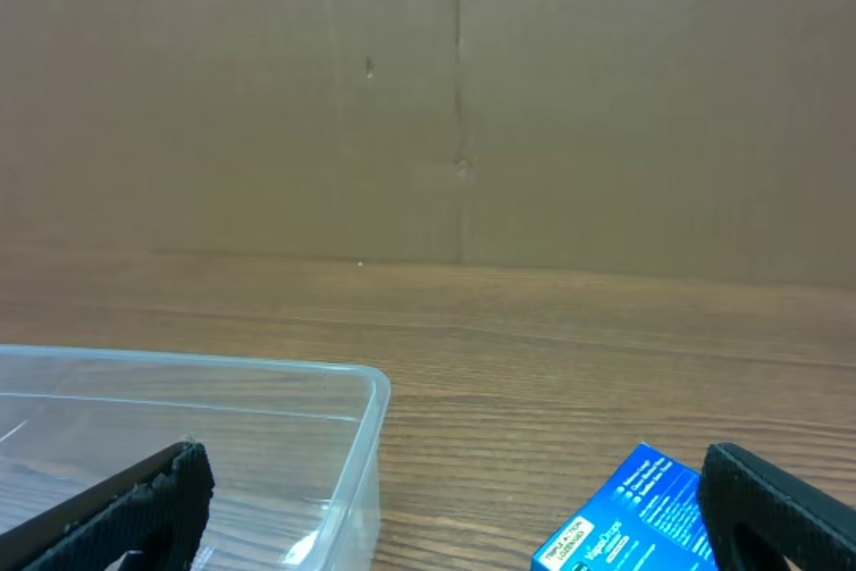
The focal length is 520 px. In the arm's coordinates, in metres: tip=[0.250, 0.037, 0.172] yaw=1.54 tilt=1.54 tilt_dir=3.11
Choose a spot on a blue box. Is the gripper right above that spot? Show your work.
Blue box: pixel (636, 530)
Going straight down, the gripper lands: below the image
Error right in the image ≈ 0.094 m
Error up in the image ≈ 0.111 m
Image right, in the arm's axes = (cos(yaw), sin(yaw)) = (cos(1.54), sin(1.54)) = (0.031, 1.000)
Image up, in the arm's axes = (-sin(yaw), cos(yaw)) = (-1.000, 0.031)
Move = error right × image right + error up × image up = 0.094 × (0.031, 1.000) + 0.111 × (-1.000, 0.031) = (-0.108, 0.097) m
Target = tip + move = (0.250, 0.037) + (-0.108, 0.097) = (0.142, 0.134) m
Distance to move = √((-0.108)² + 0.097²) = 0.145 m
Lined up (within 0.02 m)? 0.145 ≥ 0.02, so no
